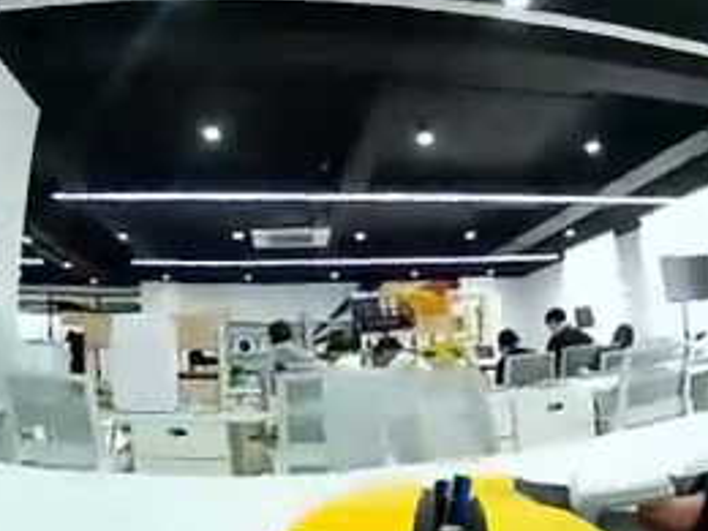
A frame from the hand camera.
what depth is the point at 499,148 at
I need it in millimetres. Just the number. 4977
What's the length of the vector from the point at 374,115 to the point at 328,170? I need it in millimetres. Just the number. 1040
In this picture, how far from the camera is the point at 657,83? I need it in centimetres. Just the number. 364.3
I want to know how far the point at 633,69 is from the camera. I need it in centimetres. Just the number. 354.7
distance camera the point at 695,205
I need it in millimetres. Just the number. 5665
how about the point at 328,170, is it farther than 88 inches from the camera yes
